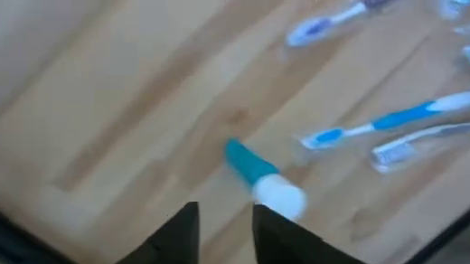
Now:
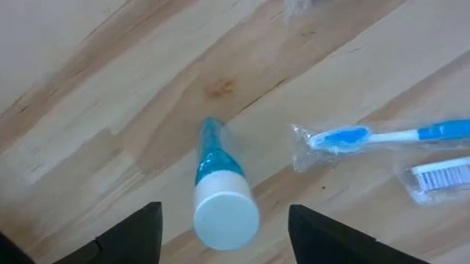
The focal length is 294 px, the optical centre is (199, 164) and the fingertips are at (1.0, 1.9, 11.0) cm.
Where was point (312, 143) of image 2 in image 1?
[306, 144]
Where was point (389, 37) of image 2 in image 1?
[344, 65]
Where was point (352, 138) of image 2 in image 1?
[332, 137]
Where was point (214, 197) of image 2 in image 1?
[275, 190]
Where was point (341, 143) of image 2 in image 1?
[326, 141]
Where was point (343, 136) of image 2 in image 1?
[327, 136]
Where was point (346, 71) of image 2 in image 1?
[320, 92]
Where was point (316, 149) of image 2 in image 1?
[311, 148]
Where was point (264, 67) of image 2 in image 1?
[265, 96]
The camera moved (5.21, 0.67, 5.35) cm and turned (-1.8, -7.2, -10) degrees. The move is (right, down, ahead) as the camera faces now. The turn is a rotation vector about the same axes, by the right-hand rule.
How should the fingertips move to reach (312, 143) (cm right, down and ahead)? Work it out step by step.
Same point in image 1: (306, 144)
Lens distortion: small
With the camera's turn undone = (306, 144) rotated by (1.8, 7.2, 10) degrees = (353, 157)
Disparity in x = 353 − 312 = 41 px
Pixels from centre = 353 − 199 = 154 px
Depth = (focal length × move right − pixels from centre × move ahead) ÷ disparity = (294 × 5.21 − 154 × 5.35) ÷ 41 = (1531.74 − 823.9) ÷ 41 = 707.84 ÷ 41 = 17.3 cm
Right of the camera = (x − centre x) × depth ÷ focal length = (312 − 199) × 17.3 ÷ 294 = 6.6 cm
Down from the camera = (y − centre y) × depth ÷ focal length = (143 − 164) × 17.3 ÷ 294 = -1.2 cm
Offset = (right, down, depth) − fingertips = (6.6, -1.2, 17.3) − (1.0, 1.9, 11.0) = (5.6, -3.1, 6.3) cm
Between the fingers? no
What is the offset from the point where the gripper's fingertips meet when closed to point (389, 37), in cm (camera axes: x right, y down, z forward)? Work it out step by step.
Same point in image 1: (344, 65)
Lens distortion: small
With the camera's turn undone = (344, 65) rotated by (1.8, 7.2, 10) degrees = (413, 79)
Disparity in y = 79 − 37 = 42 px
Pixels from centre = 79 − 164 = -85 px
Depth = (focal length × move down − pixels from centre × move ahead) ÷ disparity = (294 × 0.67 − (-85) × 5.35) ÷ 42 = (196.98 − (-454.75)) ÷ 42 = 651.73 ÷ 42 = 15.5 cm
Right of the camera ≈ 10.2 cm
Down from the camera ≈ -6.8 cm
Offset = (right, down, depth) − fingertips = (10.2, -6.8, 15.5) − (1.0, 1.9, 11.0) = (9.2, -8.7, 4.5) cm
Between the fingers? no
